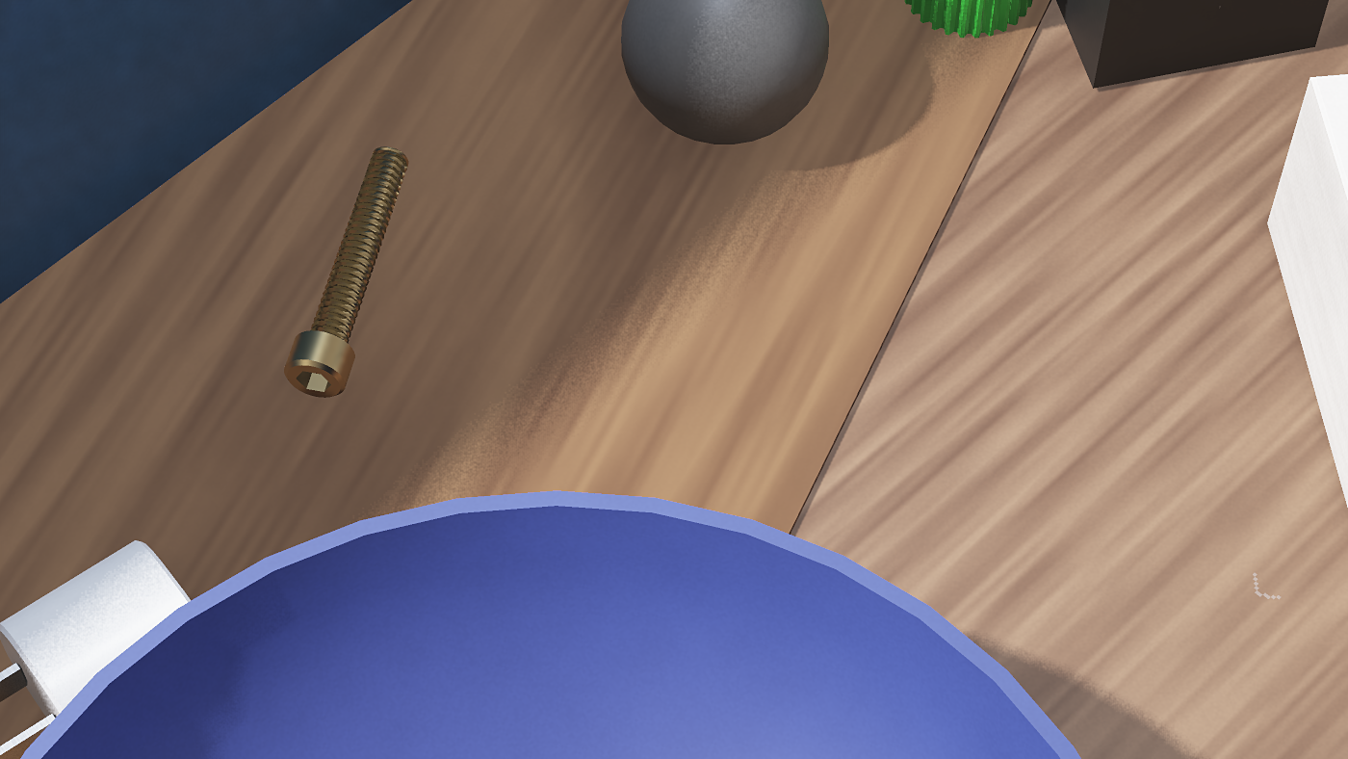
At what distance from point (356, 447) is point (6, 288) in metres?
0.081

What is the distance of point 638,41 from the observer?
54.3 cm

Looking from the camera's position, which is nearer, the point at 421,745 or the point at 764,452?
the point at 421,745

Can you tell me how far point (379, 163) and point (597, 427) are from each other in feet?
0.244

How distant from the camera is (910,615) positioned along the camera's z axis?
17.58 inches

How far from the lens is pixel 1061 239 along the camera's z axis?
555 mm

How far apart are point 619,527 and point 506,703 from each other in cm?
4.0

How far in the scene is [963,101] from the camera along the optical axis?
57.4cm

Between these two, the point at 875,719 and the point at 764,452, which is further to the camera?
the point at 764,452

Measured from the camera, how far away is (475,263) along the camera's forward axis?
0.550 meters

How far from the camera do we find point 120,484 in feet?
1.710

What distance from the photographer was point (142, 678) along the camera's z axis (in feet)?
1.456

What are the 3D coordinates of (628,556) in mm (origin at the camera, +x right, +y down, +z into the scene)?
(-8, 30, 463)

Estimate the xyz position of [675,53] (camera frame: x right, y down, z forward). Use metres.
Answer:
(0.000, -0.065, 0.537)

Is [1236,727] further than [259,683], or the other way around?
[1236,727]

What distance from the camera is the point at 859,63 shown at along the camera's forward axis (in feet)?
1.903

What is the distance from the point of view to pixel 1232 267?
55.1cm

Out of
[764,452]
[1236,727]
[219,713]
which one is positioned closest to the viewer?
[219,713]

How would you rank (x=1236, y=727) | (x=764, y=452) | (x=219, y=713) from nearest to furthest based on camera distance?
(x=219, y=713) < (x=1236, y=727) < (x=764, y=452)

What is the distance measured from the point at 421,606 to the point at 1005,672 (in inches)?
3.98

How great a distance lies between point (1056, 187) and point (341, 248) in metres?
0.148

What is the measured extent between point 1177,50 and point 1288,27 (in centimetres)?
2.5

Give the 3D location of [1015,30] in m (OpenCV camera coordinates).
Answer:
(0.074, -0.076, 0.585)
